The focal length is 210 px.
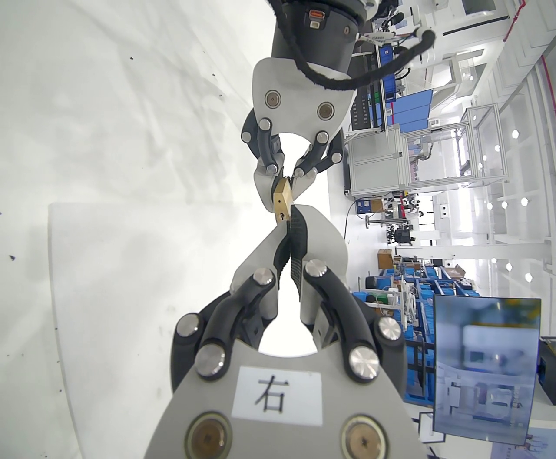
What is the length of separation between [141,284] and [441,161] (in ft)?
12.91

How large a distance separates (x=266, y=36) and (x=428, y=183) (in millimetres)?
3268

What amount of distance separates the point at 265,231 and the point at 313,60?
0.720ft

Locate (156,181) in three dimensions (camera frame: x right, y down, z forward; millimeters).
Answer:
(-114, -36, 182)

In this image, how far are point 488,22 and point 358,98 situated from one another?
503.3cm

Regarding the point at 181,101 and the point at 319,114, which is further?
the point at 181,101

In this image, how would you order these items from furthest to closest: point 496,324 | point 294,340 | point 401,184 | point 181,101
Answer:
point 401,184 → point 496,324 → point 294,340 → point 181,101

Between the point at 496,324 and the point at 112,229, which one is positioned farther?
the point at 496,324

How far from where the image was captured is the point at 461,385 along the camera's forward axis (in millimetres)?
1782

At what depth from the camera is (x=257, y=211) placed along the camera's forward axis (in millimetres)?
296

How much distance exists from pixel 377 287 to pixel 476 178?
2.55 metres

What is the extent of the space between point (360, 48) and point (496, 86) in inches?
177.23

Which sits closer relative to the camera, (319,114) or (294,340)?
(319,114)

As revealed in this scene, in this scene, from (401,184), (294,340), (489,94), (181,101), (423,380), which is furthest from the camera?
(489,94)

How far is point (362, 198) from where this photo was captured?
12.475ft

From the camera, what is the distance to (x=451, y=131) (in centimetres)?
286.7

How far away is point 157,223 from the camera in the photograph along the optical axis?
0.18 m

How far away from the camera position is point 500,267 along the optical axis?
16.357ft

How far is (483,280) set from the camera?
5.28 meters

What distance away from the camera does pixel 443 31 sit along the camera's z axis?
4.54 metres

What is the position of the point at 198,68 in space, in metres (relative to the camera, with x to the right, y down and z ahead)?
(-0.096, -0.174, 0.224)

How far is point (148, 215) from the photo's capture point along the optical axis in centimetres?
17.4

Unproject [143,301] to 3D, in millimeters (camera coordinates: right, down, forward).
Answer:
(-116, 67, 165)
